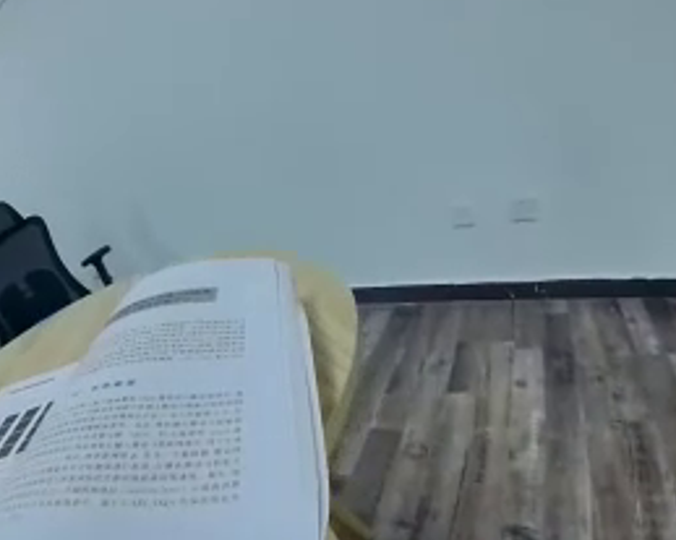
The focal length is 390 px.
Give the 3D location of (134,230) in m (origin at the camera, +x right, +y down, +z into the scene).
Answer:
(-1.151, -0.259, 2.120)

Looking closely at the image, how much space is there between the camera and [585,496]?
0.740m

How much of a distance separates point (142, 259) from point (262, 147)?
109.9cm

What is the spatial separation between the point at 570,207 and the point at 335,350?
4.521 feet

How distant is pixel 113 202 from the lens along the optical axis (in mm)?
2074

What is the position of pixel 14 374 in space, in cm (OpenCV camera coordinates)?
(-39.1, 10.9, 37.6)

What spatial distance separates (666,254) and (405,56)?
1.140m

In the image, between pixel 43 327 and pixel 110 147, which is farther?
pixel 110 147

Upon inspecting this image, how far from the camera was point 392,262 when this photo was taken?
1.678 meters

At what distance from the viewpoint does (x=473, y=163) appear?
1.389m

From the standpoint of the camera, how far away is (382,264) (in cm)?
170.4

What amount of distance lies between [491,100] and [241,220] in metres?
1.159

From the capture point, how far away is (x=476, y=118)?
1.319m

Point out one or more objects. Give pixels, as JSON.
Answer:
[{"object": "white paperback book", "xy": [116, 434]}]

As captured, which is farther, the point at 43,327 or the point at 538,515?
the point at 538,515

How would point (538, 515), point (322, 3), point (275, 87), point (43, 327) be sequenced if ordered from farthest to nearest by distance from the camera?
point (275, 87) > point (322, 3) > point (538, 515) > point (43, 327)

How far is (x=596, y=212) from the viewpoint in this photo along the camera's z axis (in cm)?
129.6

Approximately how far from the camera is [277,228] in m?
1.801
